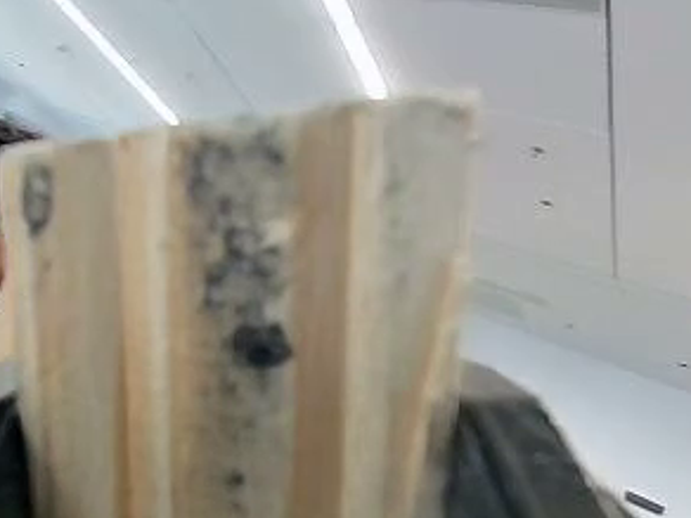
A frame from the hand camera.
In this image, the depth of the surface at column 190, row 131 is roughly 0.066 m.
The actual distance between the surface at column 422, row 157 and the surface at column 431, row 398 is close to 0.023 m.
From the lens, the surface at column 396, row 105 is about 0.067 m away.
